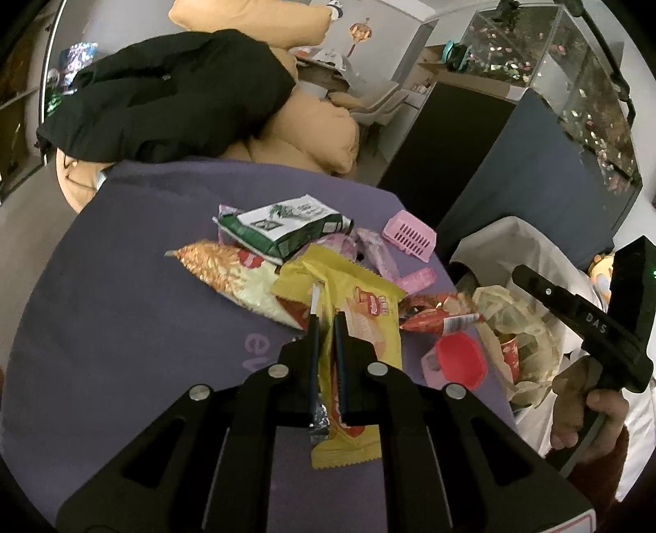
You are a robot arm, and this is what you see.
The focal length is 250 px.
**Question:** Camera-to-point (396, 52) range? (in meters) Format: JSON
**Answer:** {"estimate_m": 2.887}

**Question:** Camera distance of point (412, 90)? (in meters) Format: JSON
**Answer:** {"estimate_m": 2.522}

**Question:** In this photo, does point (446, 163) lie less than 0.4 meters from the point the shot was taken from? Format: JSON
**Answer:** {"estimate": false}

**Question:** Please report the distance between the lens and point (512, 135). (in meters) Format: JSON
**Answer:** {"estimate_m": 0.362}

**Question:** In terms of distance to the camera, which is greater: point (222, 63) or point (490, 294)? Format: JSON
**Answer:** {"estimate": "point (222, 63)"}

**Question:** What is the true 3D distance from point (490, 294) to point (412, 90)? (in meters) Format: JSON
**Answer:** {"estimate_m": 3.199}

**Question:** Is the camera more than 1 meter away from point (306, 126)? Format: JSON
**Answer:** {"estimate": false}

